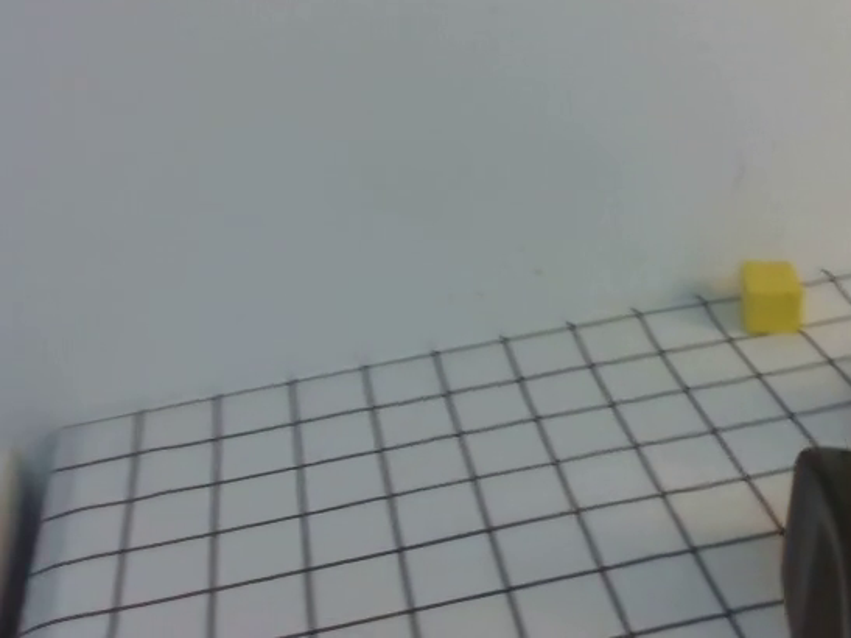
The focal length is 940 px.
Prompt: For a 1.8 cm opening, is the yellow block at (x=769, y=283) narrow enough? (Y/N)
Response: N.

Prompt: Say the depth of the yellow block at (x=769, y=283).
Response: 646 mm.

